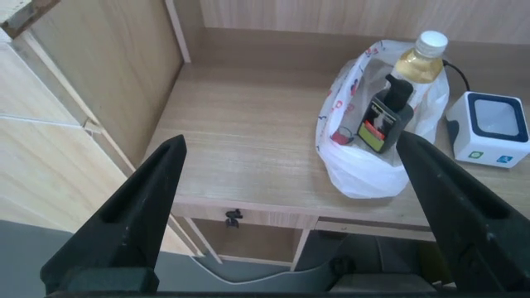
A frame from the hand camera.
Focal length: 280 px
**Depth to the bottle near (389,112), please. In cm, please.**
40.2 cm from the camera.

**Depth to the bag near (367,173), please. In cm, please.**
36.7 cm from the camera.

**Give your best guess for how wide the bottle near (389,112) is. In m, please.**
The bottle near (389,112): about 0.063 m.

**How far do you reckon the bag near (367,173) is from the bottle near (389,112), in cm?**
Roughly 10.4 cm in a straight line.

